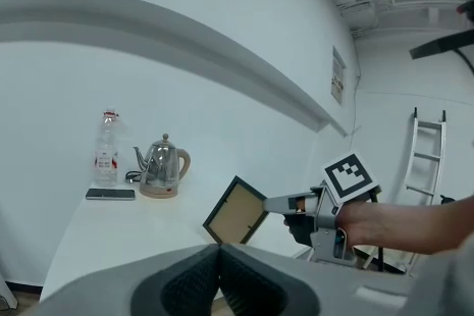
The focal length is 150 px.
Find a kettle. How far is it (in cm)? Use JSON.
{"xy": [162, 173], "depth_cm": 56.2}
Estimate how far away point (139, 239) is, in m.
0.323
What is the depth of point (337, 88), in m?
1.288
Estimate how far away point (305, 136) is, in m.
1.293
